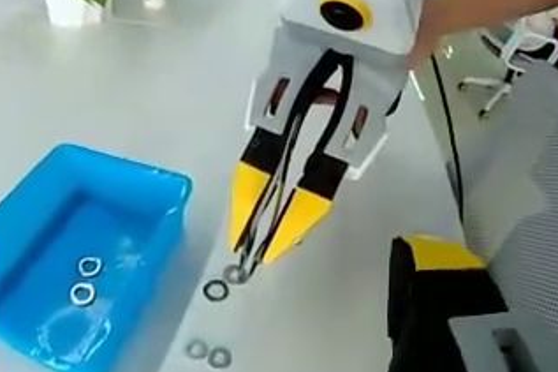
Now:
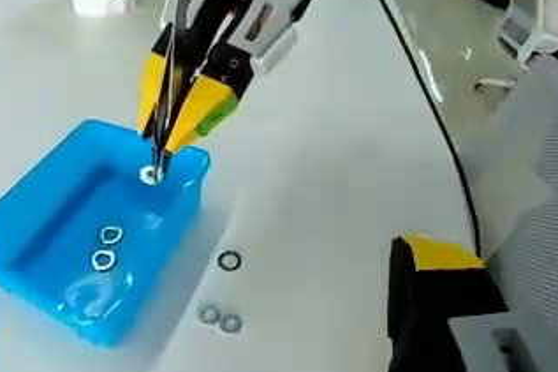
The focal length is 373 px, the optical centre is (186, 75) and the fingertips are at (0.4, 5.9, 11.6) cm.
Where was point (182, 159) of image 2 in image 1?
[162, 184]
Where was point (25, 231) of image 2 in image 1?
[0, 264]
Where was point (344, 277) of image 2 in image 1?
[336, 302]
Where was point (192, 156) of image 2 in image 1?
[173, 180]
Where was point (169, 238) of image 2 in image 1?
[152, 269]
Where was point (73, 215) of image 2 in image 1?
[48, 246]
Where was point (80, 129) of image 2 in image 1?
[54, 153]
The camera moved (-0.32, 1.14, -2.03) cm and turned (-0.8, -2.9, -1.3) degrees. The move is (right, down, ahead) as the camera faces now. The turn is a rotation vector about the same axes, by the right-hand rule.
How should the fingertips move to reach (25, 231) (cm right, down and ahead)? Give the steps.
Match in image 1: (0, 264)
Lens distortion: too large to triangulate
Depth ≈ 25.4 cm
Right of the camera ≈ -12.6 cm
Down from the camera ≈ 12.3 cm
From the fingertips = (right, down, depth) - fingertips = (-12.6, 12.3, 25.4) - (0.4, 5.9, 11.6) = (-13.0, 6.4, 13.8) cm
Is that point where the fingertips would close? no
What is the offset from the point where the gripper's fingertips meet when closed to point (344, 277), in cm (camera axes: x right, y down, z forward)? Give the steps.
Match in image 1: (336, 302)
Lens distortion: too large to triangulate
Depth ≈ 23.1 cm
Right of the camera ≈ 11.8 cm
Down from the camera ≈ 15.1 cm
From the fingertips = (right, down, depth) - fingertips = (11.8, 15.1, 23.1) - (0.4, 5.9, 11.6) = (11.4, 9.2, 11.5) cm
Is that point where the fingertips would close? no
